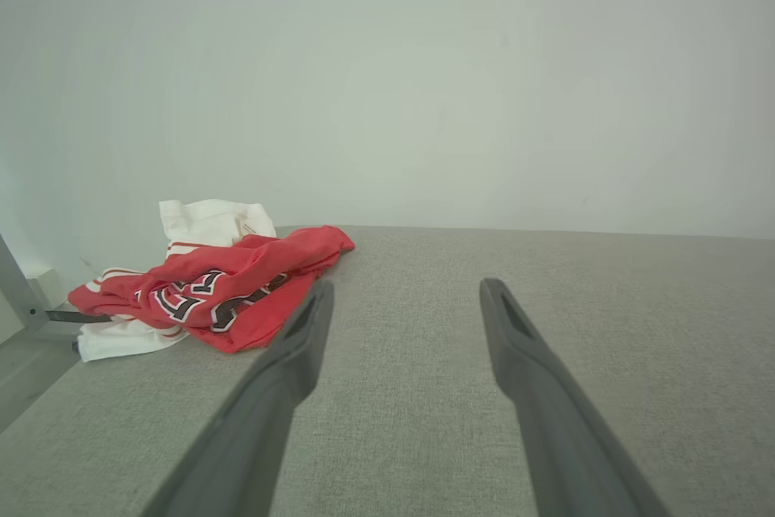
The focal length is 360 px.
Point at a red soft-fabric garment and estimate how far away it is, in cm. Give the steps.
Location: (227, 292)
Endpoints: (205, 247), (231, 352)
Span in the image = √((231 − 205)² + (352 − 247)²) = 108 px
Real span ≈ 8.7 cm
Distance from the camera = focal length × real span ÷ span in the image = 360 × 8.7 ÷ 108 = 29.0 cm
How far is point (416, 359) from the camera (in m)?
0.27
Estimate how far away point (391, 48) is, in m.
0.56
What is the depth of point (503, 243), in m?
0.44
